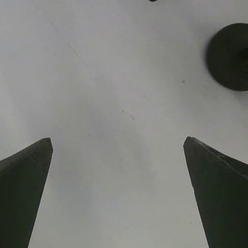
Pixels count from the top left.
How far am I from the stand at (242, 57), measured at the fingertips, in cm?
31.5 centimetres.

